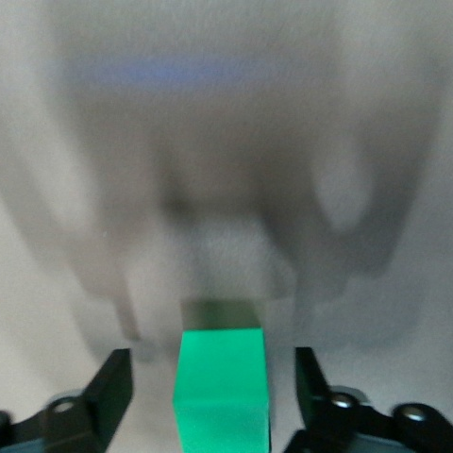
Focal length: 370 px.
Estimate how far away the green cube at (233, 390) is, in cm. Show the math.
Real size ≈ 3.2 cm
Endpoints: (174, 392), (267, 390)
Size in pixels = sqrt((267 - 174)^2 + (392 - 390)^2) = 93 px
Depth = focal length * real size / size in pixels = 370 * 3.2 / 93 = 12.7 cm
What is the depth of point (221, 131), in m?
0.12
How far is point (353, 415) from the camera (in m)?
0.10
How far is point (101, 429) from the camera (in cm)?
11.9
